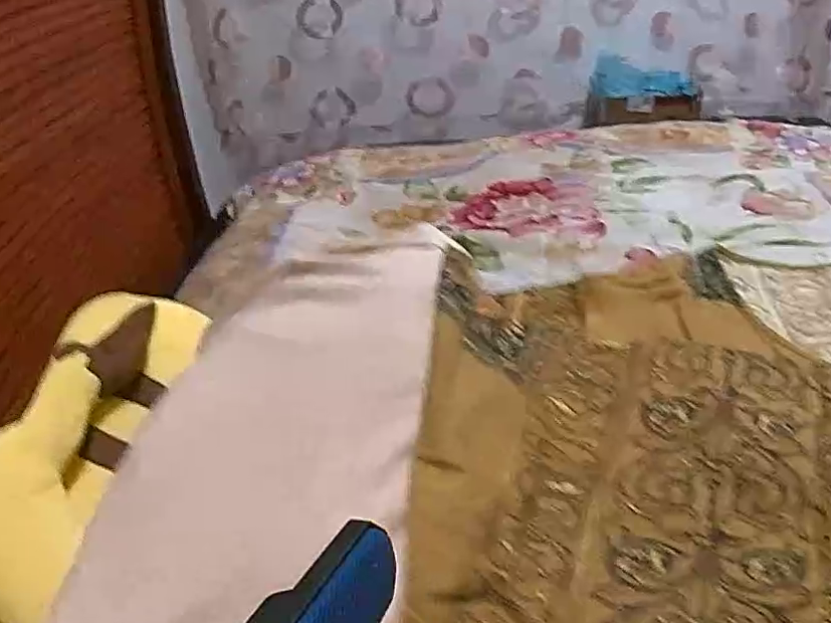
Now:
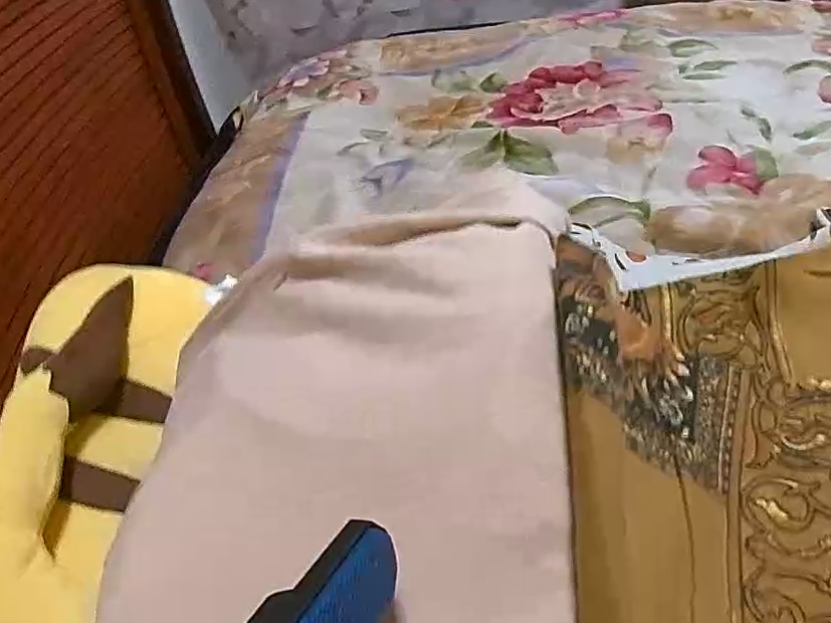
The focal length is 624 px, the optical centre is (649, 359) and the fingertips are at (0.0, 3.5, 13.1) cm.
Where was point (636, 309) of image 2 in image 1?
[494, 299]
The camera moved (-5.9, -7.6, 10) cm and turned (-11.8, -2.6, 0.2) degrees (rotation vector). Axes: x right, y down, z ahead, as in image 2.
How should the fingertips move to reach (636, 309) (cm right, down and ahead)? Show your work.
Match in image 1: (494, 299)
Lens distortion: small
Corrected for the turn = (494, 299) rotated by (11.8, 2.6, -0.2) degrees = (518, 167)
Parallax in y = 167 - 309 = -142 px
Pixels from centre = 167 - 359 = -192 px
Depth = (focal length * move down - pixels from centre * move ahead) / parallax = (624 * (-7.6) - (-192) * 10) / (-142) = (-4742.4 - (-1920)) / (-142) = -2822.4 / (-142) = 19.9 cm
Right of the camera = (x - centre x) * depth / focal length = (636 - 649) * 19.9 / 624 = -0.4 cm
Down from the camera = (y - centre y) * depth / focal length = (309 - 359) * 19.9 / 624 = -1.6 cm
From the fingertips = (right, down, depth) - fingertips = (-0.4, -1.6, 19.9) - (0.0, 3.5, 13.1) = (-0.4, -5.1, 6.8) cm
Between the fingers? no
